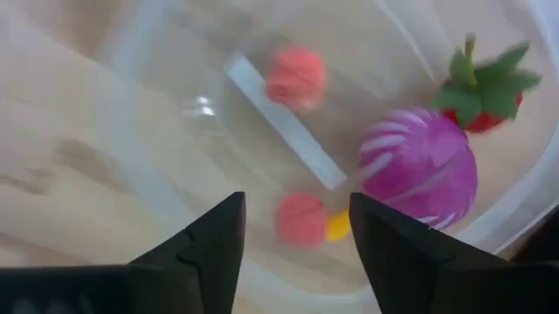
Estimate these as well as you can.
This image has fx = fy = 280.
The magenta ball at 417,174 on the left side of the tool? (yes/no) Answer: no
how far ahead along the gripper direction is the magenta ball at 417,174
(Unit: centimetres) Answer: 1.2 cm
